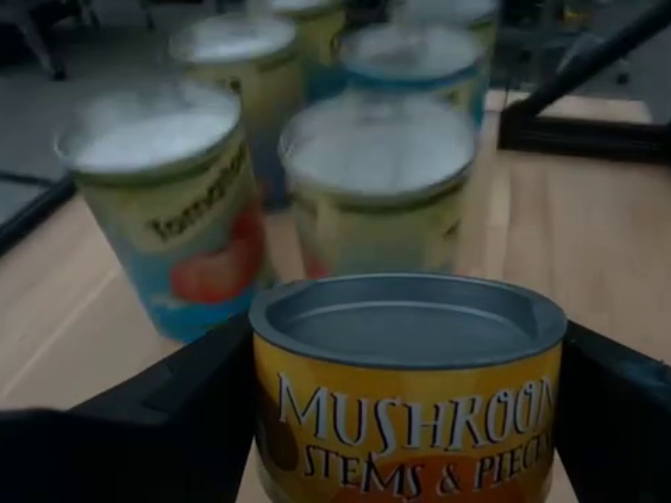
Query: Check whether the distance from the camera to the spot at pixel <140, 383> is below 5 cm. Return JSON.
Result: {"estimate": false}
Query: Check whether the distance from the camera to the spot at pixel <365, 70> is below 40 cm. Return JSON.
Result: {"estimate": true}
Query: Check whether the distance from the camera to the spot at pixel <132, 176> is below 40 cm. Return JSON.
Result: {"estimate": true}
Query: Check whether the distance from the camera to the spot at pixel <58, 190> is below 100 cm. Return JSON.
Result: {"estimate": true}
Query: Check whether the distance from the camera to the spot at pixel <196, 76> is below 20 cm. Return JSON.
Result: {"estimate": false}
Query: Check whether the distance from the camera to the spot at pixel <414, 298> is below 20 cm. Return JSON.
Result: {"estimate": true}
